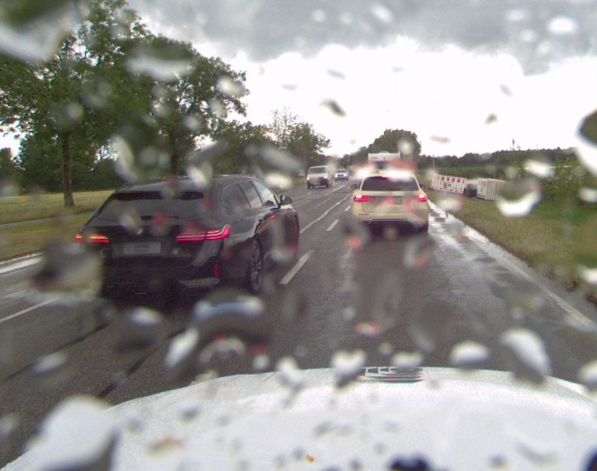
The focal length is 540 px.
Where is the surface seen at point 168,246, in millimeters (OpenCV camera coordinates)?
(-1172, 69, 5320)

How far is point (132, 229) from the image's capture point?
5.32 meters

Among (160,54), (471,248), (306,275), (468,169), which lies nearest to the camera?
(306,275)

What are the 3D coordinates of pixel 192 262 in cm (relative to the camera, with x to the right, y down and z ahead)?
(-95, 22, 532)

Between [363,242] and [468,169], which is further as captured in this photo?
[468,169]

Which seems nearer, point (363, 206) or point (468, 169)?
point (363, 206)

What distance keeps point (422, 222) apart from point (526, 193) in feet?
55.7

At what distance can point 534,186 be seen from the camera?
24.0 meters

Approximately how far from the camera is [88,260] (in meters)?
5.35

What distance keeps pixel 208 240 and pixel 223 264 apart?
1.11 ft

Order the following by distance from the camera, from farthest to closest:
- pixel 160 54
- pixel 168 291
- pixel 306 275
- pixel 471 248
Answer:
1. pixel 160 54
2. pixel 471 248
3. pixel 306 275
4. pixel 168 291

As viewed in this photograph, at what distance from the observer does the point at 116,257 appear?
5403mm

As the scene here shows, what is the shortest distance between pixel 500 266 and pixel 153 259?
5084 millimetres

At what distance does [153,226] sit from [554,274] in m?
5.15

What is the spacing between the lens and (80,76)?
26.1m

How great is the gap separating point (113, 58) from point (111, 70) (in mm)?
1109

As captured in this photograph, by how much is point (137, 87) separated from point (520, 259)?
98.5ft

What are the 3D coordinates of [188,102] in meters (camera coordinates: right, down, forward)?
(-8.62, -10.74, 44.03)

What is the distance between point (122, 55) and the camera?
29.0 meters

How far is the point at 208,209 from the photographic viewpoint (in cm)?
539

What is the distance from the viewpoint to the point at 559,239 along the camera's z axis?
33.3 feet

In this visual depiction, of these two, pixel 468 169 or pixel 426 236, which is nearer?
pixel 426 236

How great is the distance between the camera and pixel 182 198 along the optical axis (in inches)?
214
